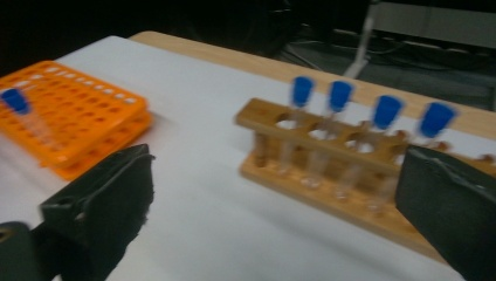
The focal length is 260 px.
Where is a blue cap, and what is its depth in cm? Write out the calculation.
Position in the image: (440, 114)
Endpoints: (426, 110), (443, 127)
Size in the image = √((443 − 426)² + (127 − 110)²) = 24 px
True size ≈ 1.4 cm
Distance from the camera = focal length × true size / size in the image = 260 × 1.4 / 24 = 15.2 cm
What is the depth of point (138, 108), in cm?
30.8
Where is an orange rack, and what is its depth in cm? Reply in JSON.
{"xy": [94, 116], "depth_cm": 29.6}
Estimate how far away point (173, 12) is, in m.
1.515
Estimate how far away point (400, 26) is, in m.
1.401
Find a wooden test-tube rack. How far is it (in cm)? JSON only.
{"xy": [261, 114], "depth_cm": 22.5}
